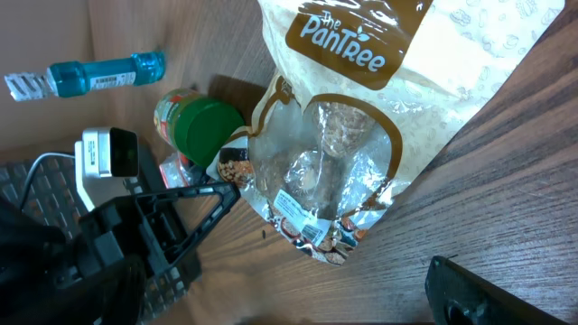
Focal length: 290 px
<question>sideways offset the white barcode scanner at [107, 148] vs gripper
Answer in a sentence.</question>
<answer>Compared with the fingertips, the white barcode scanner at [107, 148] sits off to the side by 5.7 inches left.</answer>
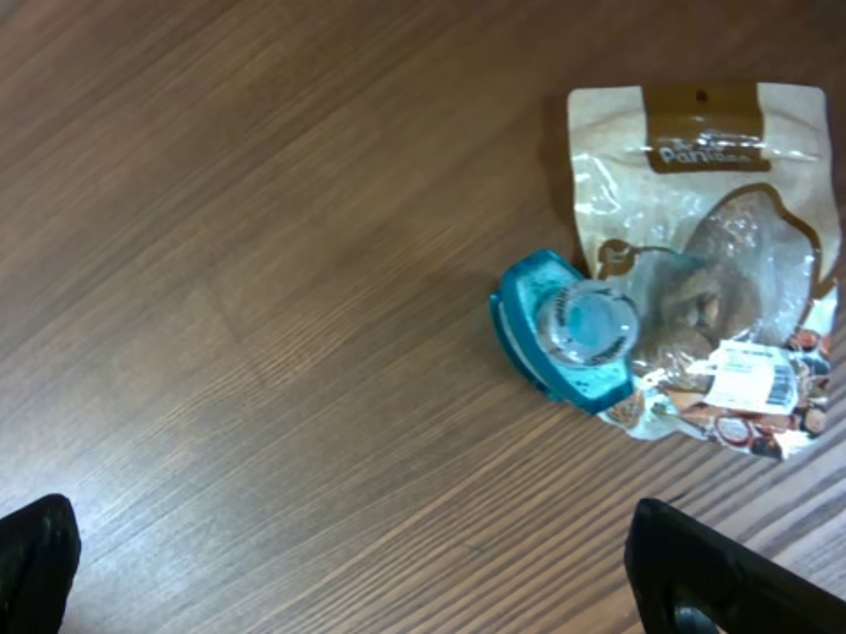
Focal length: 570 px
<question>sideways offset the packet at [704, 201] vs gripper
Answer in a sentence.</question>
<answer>Compared with the fingertips, the packet at [704, 201] sits off to the side by 8.0 inches right.</answer>
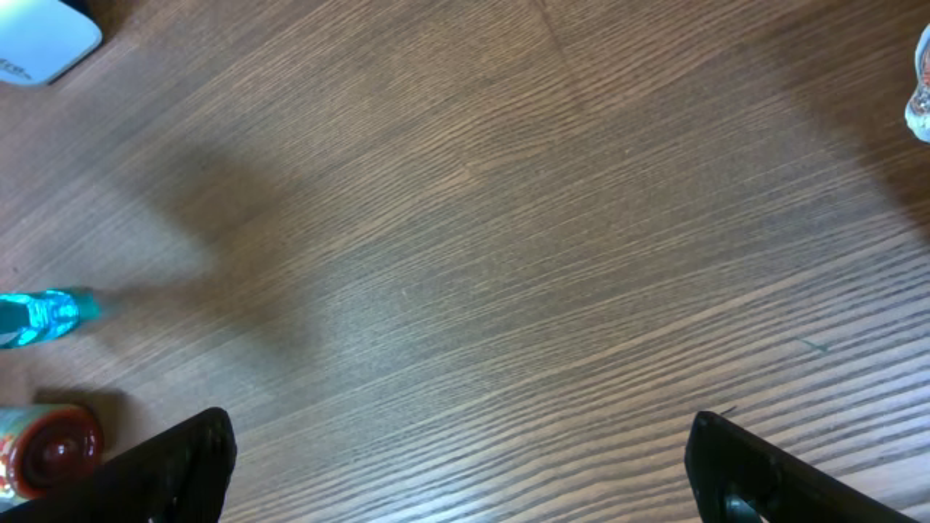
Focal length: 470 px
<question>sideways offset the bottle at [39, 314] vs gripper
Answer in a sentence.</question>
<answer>Compared with the fingertips, the bottle at [39, 314] sits off to the side by 12.2 inches left.</answer>
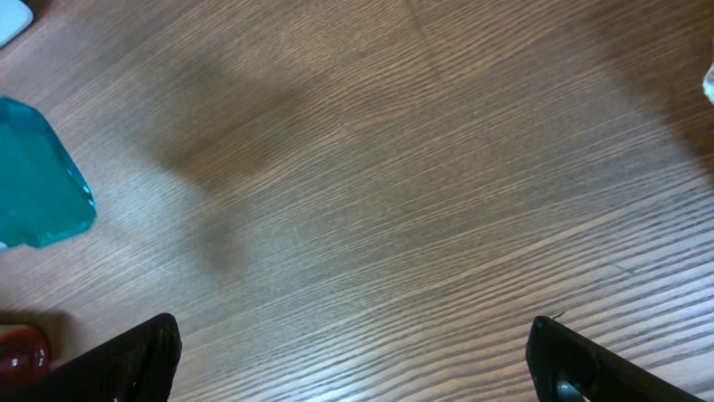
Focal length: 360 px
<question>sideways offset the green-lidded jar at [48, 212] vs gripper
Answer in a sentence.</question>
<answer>Compared with the fingertips, the green-lidded jar at [48, 212] sits off to the side by 5.1 inches left.</answer>
